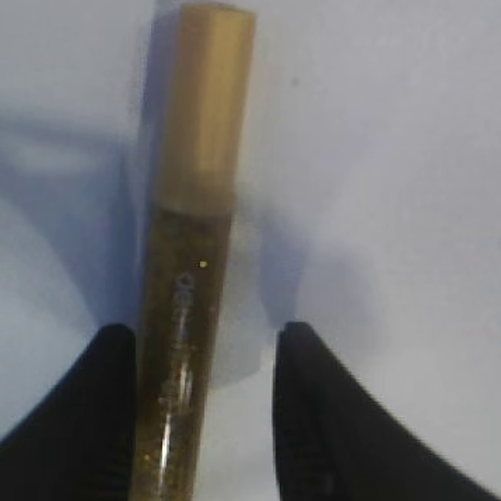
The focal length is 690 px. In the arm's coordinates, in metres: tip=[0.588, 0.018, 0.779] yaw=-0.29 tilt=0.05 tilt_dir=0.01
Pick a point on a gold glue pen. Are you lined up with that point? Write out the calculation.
Gold glue pen: at (191, 300)
Spot straight below the gripper: (208, 394)
Gap right in the image ≈ -0.003 m
Gap up in the image ≈ 0.018 m
Image right, in the arm's axes = (cos(yaw), sin(yaw)) = (cos(-0.29), sin(-0.29)) = (0.958, -0.286)
Image up, in the arm's axes = (-sin(yaw), cos(yaw)) = (0.286, 0.958)
Move = gap right * image right + gap up * image up = -0.003 * (0.958, -0.286) + 0.018 * (0.286, 0.958) = (0.002, 0.018) m
Target = tip + move = (0.588, 0.018) + (0.002, 0.018) = (0.590, 0.036) m
Distance to move = sqrt(0.002^2 + 0.018^2) = 0.018 m
Lined up (within 0.02 m)? 0.018 < 0.02, so yes
